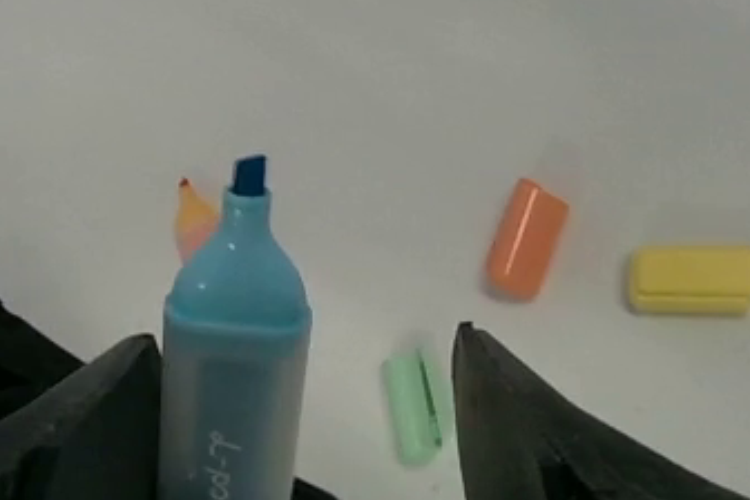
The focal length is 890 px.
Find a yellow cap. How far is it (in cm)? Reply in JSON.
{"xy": [695, 277], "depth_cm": 29.8}
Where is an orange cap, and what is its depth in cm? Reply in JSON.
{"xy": [527, 239], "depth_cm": 32.8}
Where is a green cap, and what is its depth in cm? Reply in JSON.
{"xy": [411, 405], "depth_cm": 33.4}
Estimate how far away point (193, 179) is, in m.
0.433
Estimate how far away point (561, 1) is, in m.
0.365
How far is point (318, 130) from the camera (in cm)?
40.6
